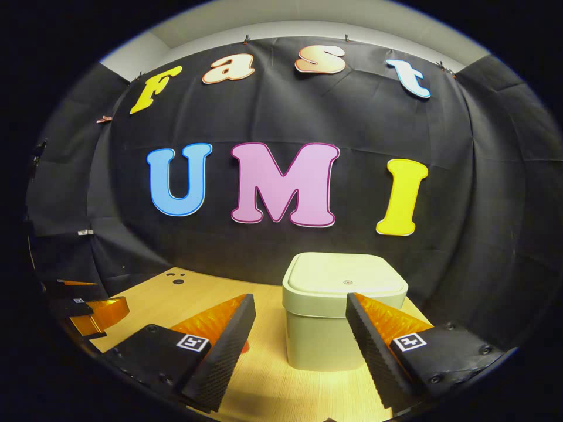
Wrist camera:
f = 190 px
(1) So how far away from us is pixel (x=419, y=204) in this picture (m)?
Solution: 0.524 m.
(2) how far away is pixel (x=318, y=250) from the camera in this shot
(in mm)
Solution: 639 mm.
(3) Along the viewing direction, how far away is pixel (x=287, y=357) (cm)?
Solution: 33.9 cm.
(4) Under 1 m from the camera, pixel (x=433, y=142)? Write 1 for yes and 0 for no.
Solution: 1
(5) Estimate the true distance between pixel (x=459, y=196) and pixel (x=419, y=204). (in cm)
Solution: 21.2 cm.
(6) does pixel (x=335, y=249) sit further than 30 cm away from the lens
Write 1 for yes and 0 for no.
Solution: 1
